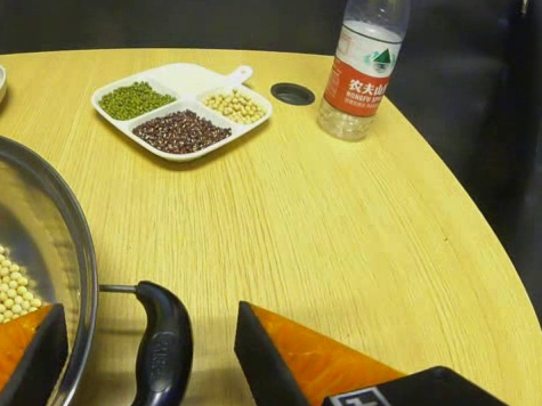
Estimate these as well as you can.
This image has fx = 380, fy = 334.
Question: Which is closest to the camera between the point at [145, 268] and the point at [406, 45]? Reply in plain English.
Answer: The point at [145, 268], it seems.

Question: Which of these is closer to the viewer: the point at [70, 161] or the point at [371, 183]? Reply in plain English.
Answer: The point at [70, 161] is nearer.

Question: From where this photo was taken, how far away is the point at [111, 216] (centimetres)? Reply in plain English.
Answer: I'd estimate 25.8 cm.

Question: What distance separates the point at [247, 102] from the camera (centimetres)? Reply in plain English.
Answer: It's about 38.9 cm away.

Question: How far away does the point at [301, 26] sit from the point where this was shot (centimetres)? Reply in plain English.
Answer: About 54.0 cm from the camera.

